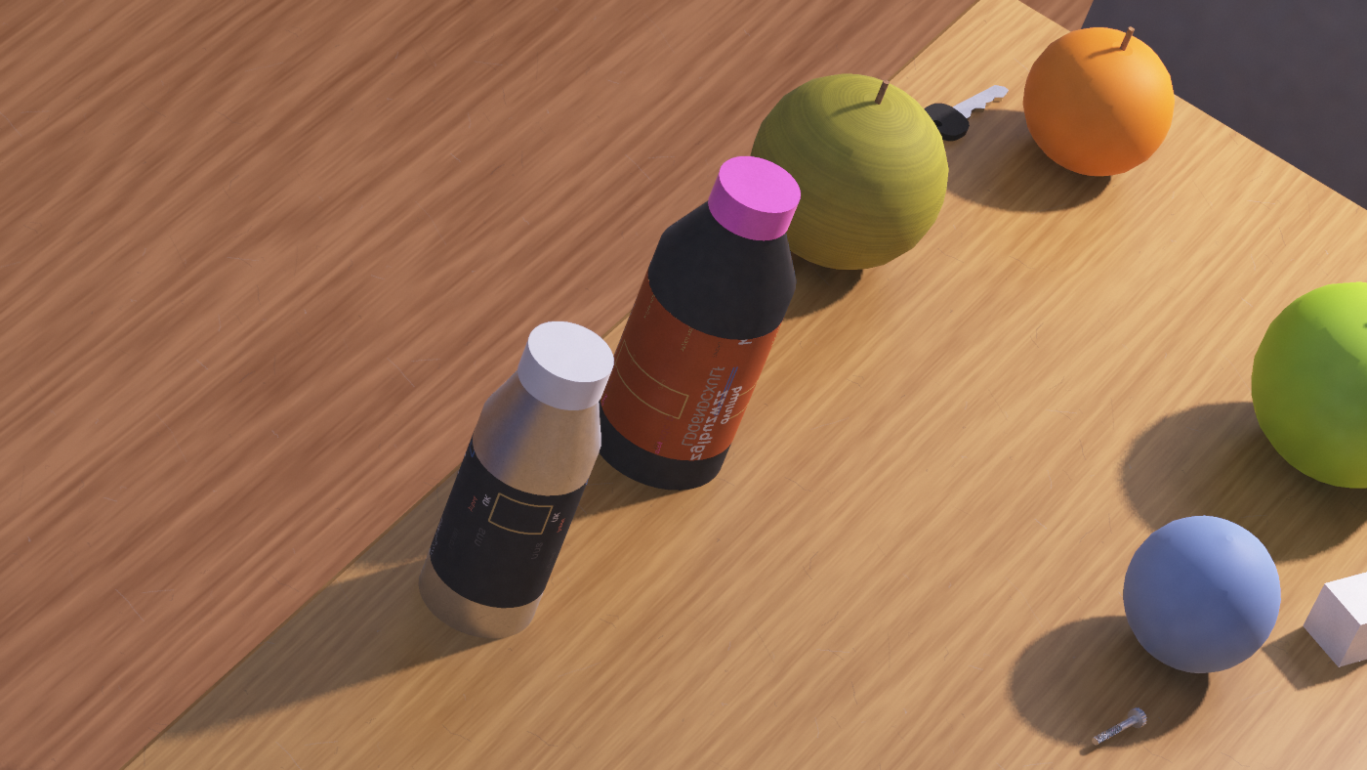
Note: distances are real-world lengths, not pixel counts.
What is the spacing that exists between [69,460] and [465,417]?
0.25 m

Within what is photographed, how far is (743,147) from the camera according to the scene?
3486 millimetres

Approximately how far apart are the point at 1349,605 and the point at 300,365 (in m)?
1.22

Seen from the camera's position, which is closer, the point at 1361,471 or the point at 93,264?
the point at 1361,471

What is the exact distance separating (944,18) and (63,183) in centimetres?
66.6

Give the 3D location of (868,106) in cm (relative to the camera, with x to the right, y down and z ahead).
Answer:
(7.0, -10.5, 214.0)

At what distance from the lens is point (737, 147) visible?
137.18 inches

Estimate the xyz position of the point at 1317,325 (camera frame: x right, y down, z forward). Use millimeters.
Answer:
(238, -22, 2132)

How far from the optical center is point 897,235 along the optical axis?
2143 millimetres

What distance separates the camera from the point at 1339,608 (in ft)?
6.83

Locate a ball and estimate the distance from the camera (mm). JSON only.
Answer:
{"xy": [1201, 594], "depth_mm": 2023}

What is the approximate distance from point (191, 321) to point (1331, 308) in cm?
118.9

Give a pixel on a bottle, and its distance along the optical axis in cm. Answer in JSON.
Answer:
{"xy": [701, 330], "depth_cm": 200.1}

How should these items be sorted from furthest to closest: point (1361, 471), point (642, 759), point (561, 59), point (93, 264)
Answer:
point (561, 59) > point (93, 264) > point (1361, 471) > point (642, 759)

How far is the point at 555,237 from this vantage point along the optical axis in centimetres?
336.3

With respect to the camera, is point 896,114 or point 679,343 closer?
point 679,343

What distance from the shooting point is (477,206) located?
3.36 metres

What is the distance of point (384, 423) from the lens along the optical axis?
319.1cm

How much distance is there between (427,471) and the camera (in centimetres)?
317.1
